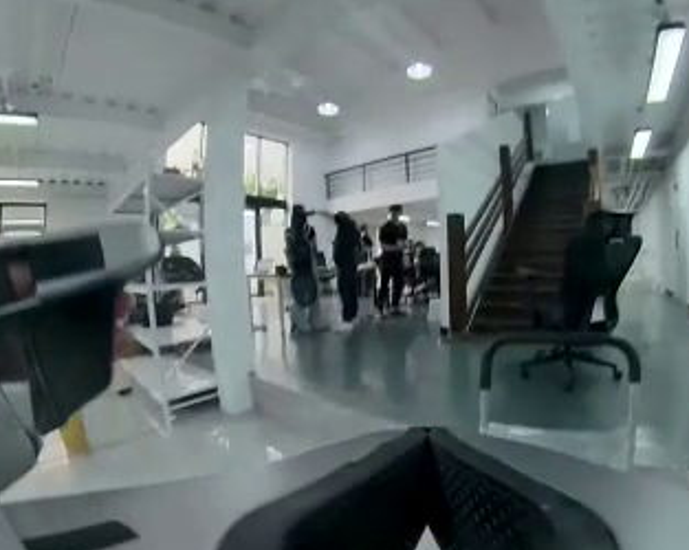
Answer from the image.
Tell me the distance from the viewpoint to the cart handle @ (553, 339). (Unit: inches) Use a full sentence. Seen from the camera, the cart handle @ (553, 339) lies at a depth of 34.7 in.
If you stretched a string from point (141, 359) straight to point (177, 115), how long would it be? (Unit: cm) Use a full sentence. Measured point to point, point (141, 359) and point (177, 115) are 261.3 cm apart.
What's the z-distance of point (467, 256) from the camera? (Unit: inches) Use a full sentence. Point (467, 256) appears at a camera distance of 133.4 in.
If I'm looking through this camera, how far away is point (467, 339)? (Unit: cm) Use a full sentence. The estimated depth of point (467, 339) from the camera is 300.4 cm.
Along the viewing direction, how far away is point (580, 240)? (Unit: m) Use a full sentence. The depth of point (580, 240) is 1.426 m.
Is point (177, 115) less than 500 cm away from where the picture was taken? yes
